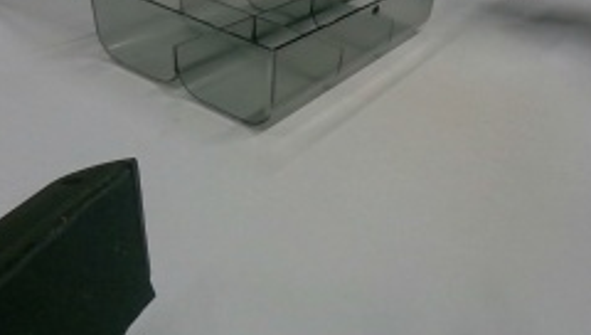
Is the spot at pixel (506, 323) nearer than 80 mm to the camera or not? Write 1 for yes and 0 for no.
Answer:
0
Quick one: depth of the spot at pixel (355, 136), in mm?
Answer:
266
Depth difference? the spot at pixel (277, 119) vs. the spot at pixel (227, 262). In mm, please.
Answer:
73
